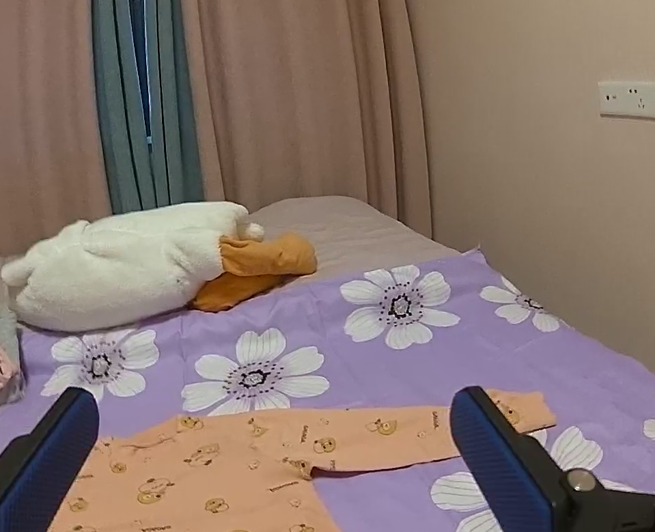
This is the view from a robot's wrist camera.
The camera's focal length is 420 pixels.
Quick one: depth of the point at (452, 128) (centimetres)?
152.7 cm.

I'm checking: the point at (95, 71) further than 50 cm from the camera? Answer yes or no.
Yes.

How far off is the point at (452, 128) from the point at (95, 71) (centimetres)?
135.5 cm.

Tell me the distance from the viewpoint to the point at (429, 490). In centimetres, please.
38.5 cm.

